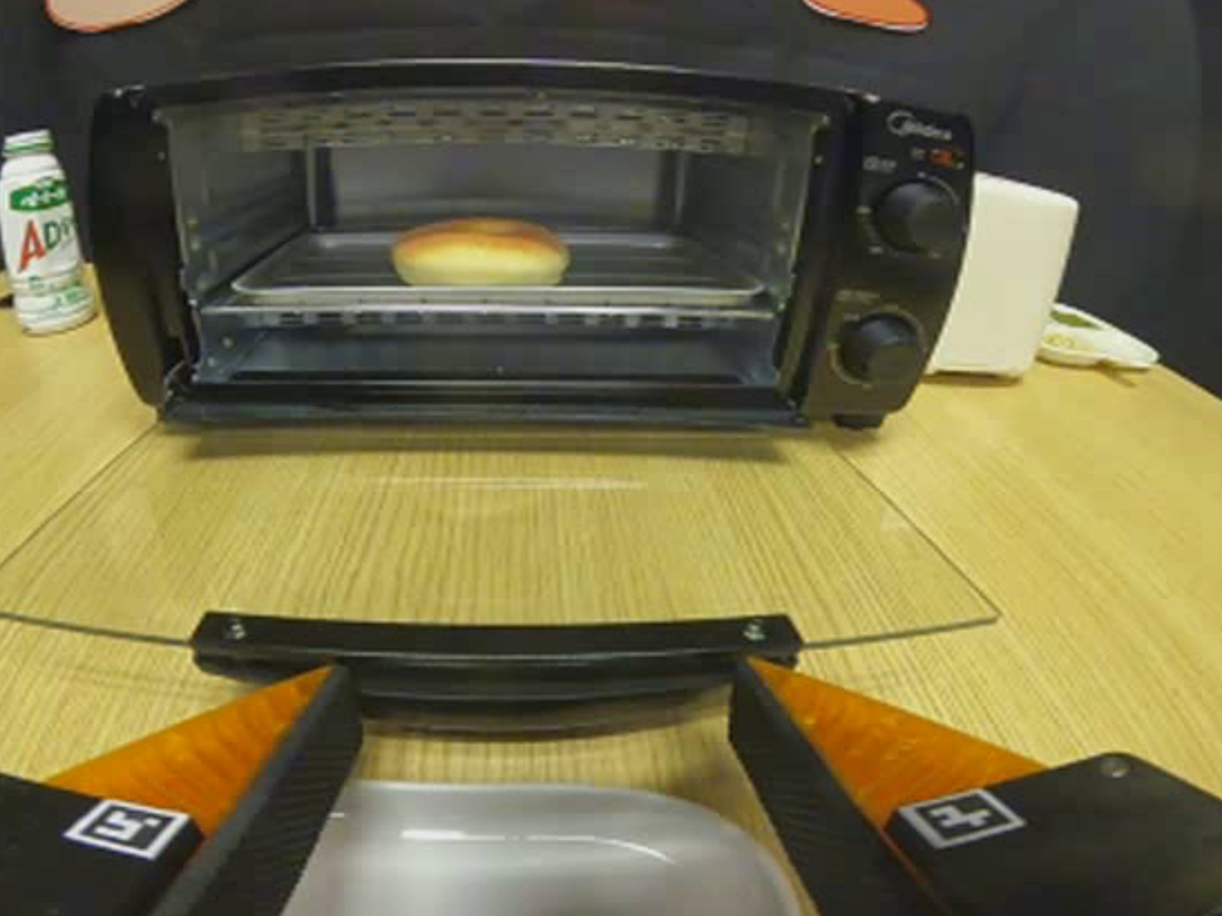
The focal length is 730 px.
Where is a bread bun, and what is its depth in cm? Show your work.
Pixel: (479, 251)
Edges: (389, 253), (568, 253)
Size in the image = 568 - 389 = 179 px
Physical size: about 8.0 cm
Distance from the camera = focal length * physical size / size in the image = 730 * 8.0 / 179 = 32.6 cm
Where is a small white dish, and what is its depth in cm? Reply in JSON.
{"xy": [1093, 340], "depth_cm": 48.7}
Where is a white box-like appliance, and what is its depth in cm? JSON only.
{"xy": [1010, 273], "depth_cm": 36.7}
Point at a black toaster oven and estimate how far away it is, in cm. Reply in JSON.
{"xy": [903, 269], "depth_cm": 26.2}
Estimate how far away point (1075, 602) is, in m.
0.223
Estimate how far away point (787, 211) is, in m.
0.276
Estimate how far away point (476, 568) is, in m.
0.242
